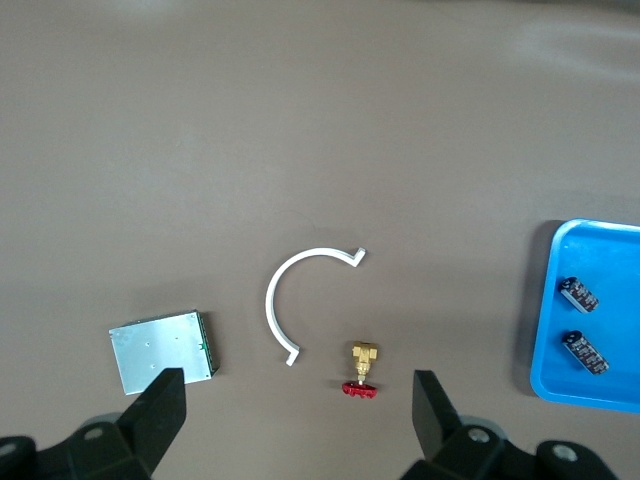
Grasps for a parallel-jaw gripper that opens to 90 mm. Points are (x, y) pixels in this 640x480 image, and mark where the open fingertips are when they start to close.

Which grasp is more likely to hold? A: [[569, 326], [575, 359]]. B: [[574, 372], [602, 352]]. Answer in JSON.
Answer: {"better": "B", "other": "finger_hits_object"}

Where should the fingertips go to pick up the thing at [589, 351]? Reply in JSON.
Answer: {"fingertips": [[564, 361], [591, 339]]}

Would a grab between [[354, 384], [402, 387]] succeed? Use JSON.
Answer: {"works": false, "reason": "finger_hits_object"}

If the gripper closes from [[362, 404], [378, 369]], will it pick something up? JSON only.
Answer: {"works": true}

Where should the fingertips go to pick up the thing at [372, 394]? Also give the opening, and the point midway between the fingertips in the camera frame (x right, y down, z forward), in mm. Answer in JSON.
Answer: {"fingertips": [[348, 364], [374, 368]], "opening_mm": 38, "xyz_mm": [55, 179, 565]}

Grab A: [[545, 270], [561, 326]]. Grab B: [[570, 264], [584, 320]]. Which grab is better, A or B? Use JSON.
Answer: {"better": "B", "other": "slips"}

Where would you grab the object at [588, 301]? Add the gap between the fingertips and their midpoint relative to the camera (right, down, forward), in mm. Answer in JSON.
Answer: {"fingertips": [[559, 305], [584, 282]], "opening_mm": 49, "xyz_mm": [364, 72, 561]}

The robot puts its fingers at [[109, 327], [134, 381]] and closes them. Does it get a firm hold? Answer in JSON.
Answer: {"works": false, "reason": "finger_hits_object"}

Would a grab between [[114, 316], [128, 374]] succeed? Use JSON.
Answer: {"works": false, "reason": "finger_hits_object"}

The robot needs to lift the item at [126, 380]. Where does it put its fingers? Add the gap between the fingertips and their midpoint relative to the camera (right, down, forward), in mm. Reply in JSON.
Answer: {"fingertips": [[159, 308], [172, 365]], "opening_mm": 87, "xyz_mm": [-233, 138, 573]}

